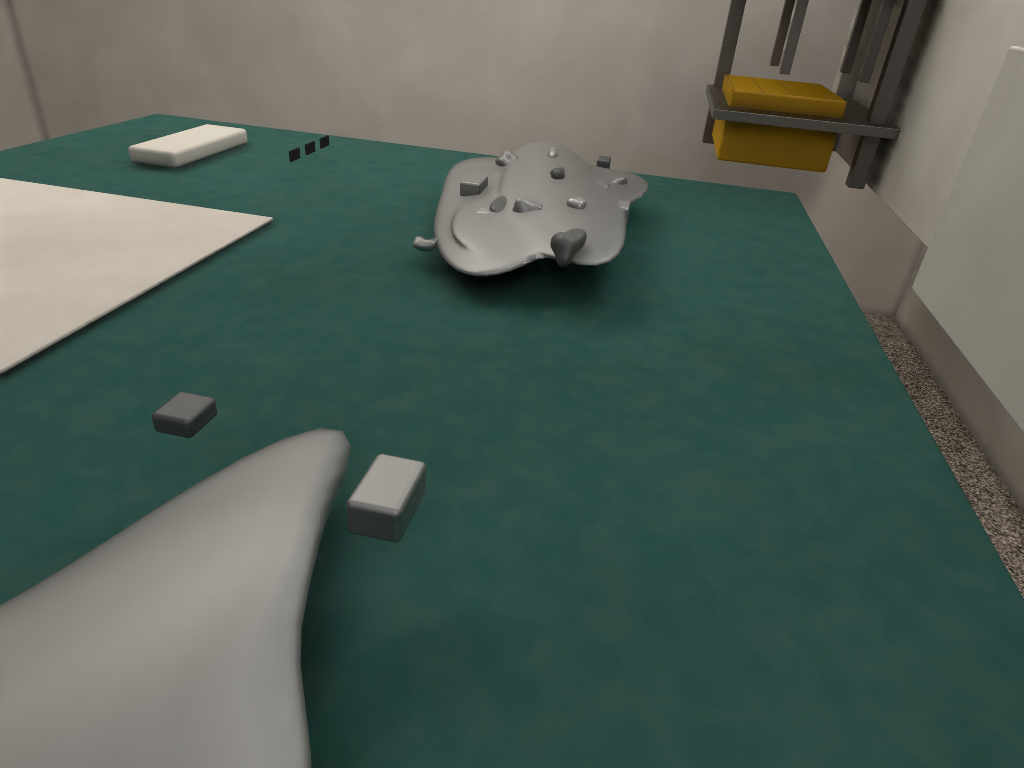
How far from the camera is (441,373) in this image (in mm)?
993

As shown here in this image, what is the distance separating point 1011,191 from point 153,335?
1266 mm

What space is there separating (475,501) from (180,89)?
11.824ft

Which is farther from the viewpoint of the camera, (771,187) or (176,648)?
(771,187)

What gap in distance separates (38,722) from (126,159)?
1832 mm

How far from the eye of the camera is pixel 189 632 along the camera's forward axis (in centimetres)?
46.9

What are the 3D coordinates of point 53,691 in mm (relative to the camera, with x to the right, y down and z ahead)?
(-288, 193, 424)

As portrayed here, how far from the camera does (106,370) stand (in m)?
0.935

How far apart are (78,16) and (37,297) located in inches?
127.19

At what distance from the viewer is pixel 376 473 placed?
60.8 centimetres

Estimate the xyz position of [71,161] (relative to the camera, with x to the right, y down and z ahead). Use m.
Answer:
(-1.172, -0.592, 1.797)

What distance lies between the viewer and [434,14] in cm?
306.0

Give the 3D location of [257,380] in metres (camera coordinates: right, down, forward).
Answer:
(-0.354, -0.005, 0.941)

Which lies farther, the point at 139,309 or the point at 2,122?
the point at 2,122

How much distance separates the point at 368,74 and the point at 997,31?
2584 mm

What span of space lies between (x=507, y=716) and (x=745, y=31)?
3.050 metres

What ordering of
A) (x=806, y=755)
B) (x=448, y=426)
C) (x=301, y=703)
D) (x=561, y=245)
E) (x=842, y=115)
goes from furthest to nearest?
1. (x=842, y=115)
2. (x=561, y=245)
3. (x=448, y=426)
4. (x=806, y=755)
5. (x=301, y=703)

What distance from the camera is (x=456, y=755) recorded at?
0.511 m

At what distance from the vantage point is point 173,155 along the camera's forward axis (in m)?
1.777

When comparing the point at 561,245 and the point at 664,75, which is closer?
the point at 561,245

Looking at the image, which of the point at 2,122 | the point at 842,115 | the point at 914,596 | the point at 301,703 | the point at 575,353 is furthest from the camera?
the point at 2,122

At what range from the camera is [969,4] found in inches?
66.26

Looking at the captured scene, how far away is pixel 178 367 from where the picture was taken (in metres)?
0.955
